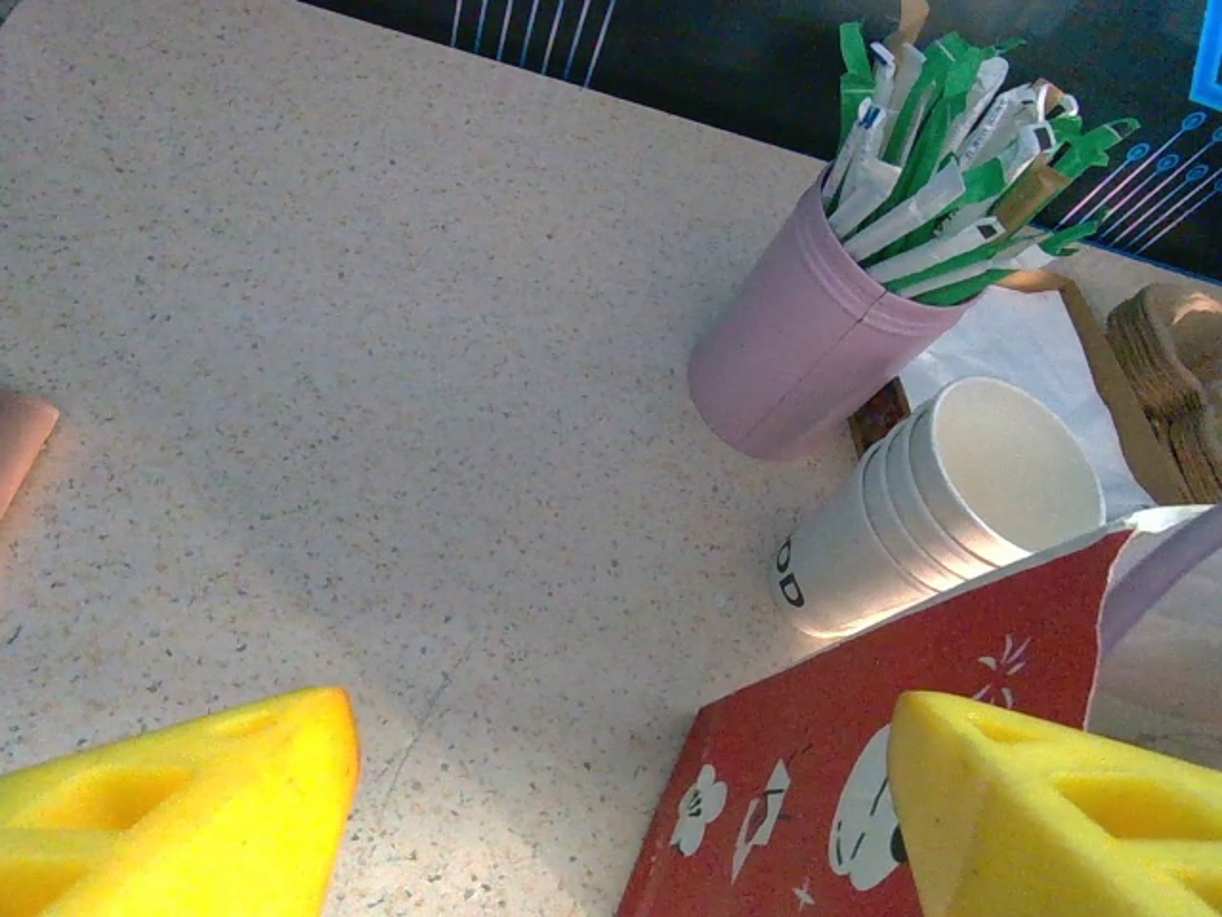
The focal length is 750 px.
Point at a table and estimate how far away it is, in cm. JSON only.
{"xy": [380, 381], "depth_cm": 41.4}
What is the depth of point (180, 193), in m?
0.429
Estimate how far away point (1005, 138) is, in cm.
34.2
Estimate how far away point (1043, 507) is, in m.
0.327
